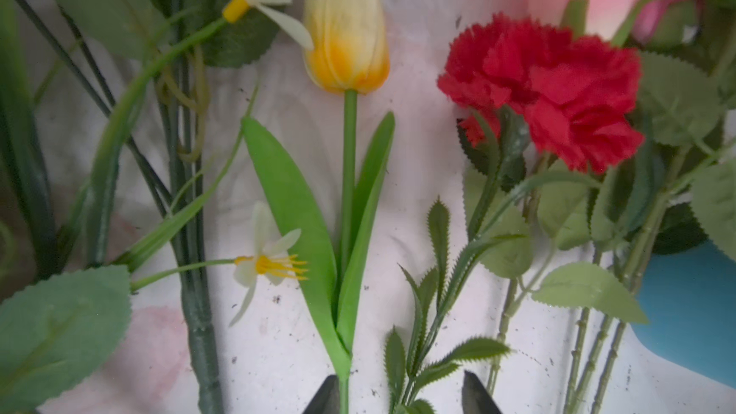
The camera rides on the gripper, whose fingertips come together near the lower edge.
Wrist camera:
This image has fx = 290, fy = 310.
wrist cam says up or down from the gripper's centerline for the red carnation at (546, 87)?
up

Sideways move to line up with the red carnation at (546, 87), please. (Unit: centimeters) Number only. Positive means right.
4.4

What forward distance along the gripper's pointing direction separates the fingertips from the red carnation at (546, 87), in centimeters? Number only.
3.3

